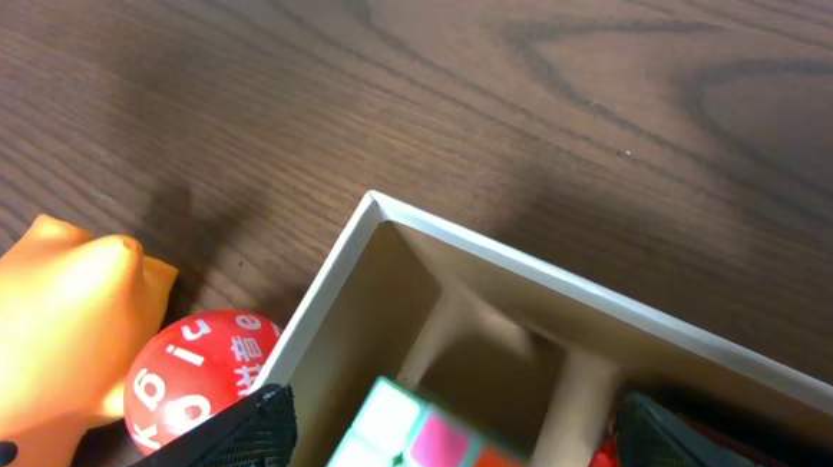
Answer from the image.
- Which side of the fingers is the red ball at pixel x=195, y=367 on, and how far over? Answer in cm.
- Left by 8.9 centimeters.
- is the yellow toy at pixel x=85, y=288 on the gripper's right side
True or false?
- False.
- What forward distance along the tool axis separates the fingertips from the red ball at pixel x=195, y=367? Answer in cm.
- 5.7 centimeters.
